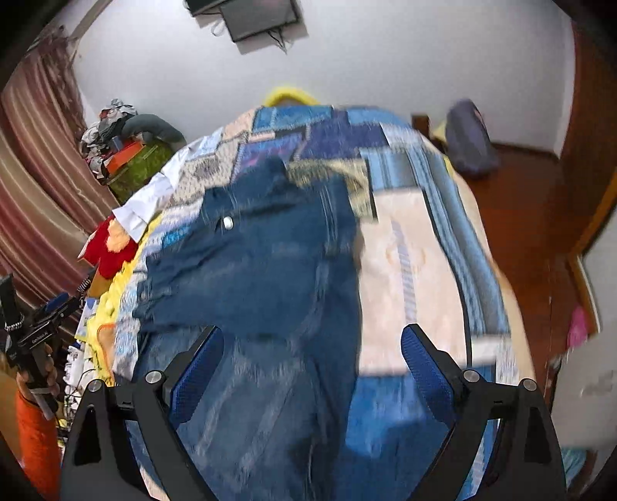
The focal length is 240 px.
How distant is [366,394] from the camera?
0.714ft

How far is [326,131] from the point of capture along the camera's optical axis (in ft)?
1.878

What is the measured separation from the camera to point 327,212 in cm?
30.6

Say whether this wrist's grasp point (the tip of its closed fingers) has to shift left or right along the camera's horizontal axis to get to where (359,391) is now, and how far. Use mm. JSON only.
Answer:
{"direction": "right", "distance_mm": 49}

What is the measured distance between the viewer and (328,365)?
233 millimetres

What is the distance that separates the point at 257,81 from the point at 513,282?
1759 mm

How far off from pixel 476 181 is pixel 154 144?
2211 mm

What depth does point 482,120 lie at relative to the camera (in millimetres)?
1015

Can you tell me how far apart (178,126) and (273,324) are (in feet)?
6.026

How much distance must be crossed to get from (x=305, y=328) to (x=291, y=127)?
2.055ft

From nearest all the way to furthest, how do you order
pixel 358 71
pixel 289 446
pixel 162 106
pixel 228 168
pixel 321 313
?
pixel 289 446
pixel 321 313
pixel 228 168
pixel 358 71
pixel 162 106

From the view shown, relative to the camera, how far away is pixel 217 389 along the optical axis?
239 mm

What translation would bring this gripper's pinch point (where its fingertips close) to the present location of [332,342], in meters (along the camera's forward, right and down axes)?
(0.119, 0.022, 0.054)

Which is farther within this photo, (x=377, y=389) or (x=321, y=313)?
(x=321, y=313)

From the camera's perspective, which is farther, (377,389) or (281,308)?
(281,308)

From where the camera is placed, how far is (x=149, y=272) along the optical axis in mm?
468

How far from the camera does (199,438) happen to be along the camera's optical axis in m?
0.179

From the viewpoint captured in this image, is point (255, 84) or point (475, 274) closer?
point (475, 274)

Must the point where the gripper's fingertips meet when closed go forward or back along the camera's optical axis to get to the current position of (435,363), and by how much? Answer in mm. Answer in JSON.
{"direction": "back", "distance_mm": 55}

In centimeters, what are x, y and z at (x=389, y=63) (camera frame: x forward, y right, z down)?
(97.3, 44.8, -114.4)

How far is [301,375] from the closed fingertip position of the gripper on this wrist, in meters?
0.136

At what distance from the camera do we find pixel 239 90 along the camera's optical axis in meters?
1.196

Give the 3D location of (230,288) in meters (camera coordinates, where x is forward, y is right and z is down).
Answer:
(0.342, -0.124, 0.042)

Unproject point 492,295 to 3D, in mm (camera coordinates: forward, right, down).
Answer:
(248, 241, 47)

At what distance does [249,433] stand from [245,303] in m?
0.176

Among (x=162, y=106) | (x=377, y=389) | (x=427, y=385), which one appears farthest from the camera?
(x=162, y=106)

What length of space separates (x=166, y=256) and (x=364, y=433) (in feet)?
1.705
